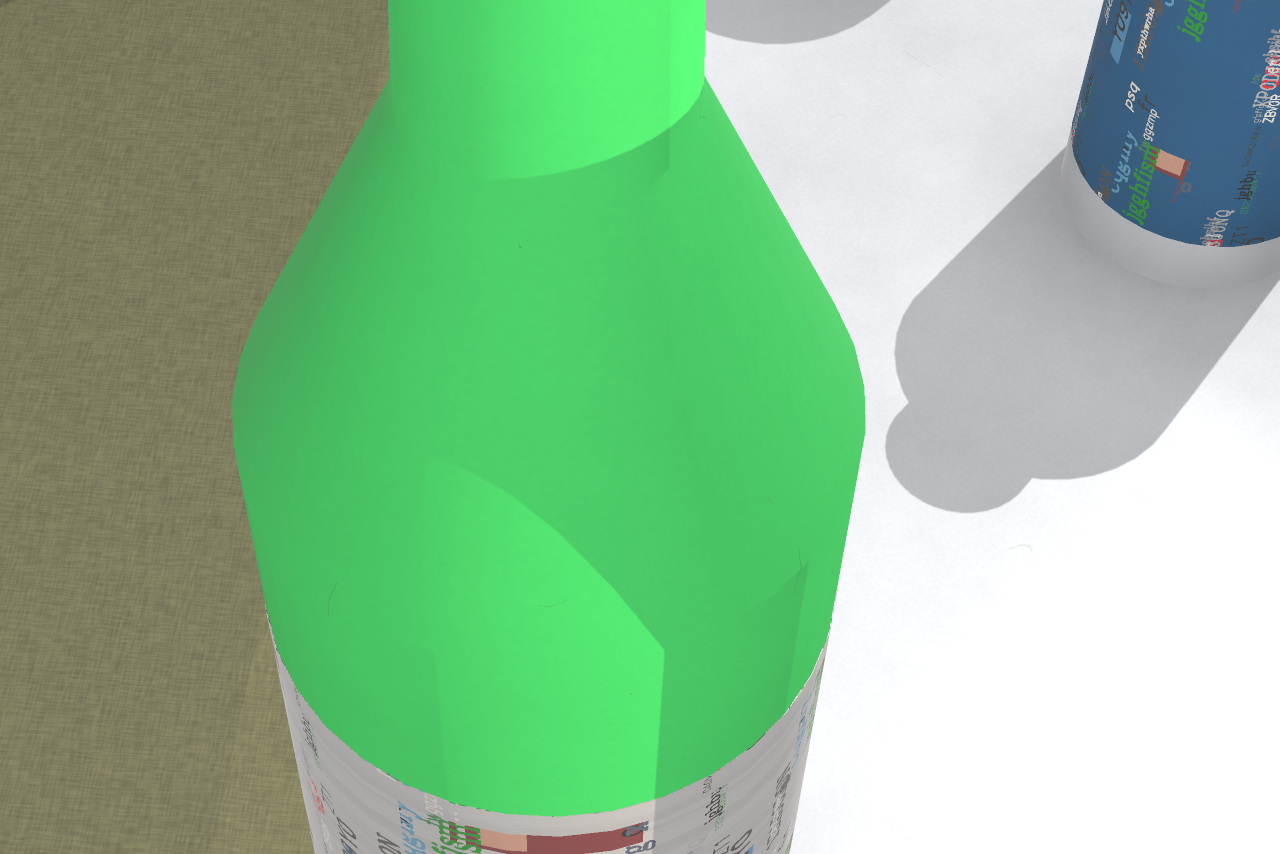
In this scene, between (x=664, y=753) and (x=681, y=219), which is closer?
(x=681, y=219)

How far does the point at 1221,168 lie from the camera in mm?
497

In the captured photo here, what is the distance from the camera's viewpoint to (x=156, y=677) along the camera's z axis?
58.37 inches

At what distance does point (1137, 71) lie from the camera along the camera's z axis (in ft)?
1.61

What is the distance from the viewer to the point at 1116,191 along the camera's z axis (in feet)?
1.70

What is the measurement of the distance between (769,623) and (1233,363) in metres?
0.28

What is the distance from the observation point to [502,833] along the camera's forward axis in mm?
284

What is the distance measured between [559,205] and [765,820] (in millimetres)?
120

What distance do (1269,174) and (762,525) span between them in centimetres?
28.3

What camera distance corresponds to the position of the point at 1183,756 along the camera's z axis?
45.7cm

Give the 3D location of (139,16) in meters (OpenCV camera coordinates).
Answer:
(-0.406, -0.333, 1.844)

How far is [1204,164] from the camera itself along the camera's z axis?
1.630 feet

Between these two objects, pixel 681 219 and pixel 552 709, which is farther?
pixel 552 709

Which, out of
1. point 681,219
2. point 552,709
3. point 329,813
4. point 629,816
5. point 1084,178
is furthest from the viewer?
point 1084,178

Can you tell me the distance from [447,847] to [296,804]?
1.17 metres

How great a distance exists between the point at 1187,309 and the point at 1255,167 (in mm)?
43

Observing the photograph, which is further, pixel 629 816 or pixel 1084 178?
pixel 1084 178

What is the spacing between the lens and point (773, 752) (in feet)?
0.97

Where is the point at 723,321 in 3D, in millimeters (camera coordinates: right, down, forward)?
(9, -11, 238)

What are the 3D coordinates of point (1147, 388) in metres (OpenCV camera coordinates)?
(0.114, -0.009, 0.512)

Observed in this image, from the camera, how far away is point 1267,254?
1.717 ft

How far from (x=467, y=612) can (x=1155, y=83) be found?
11.38 inches

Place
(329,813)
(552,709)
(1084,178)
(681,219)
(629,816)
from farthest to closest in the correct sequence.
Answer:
(1084,178), (329,813), (629,816), (552,709), (681,219)
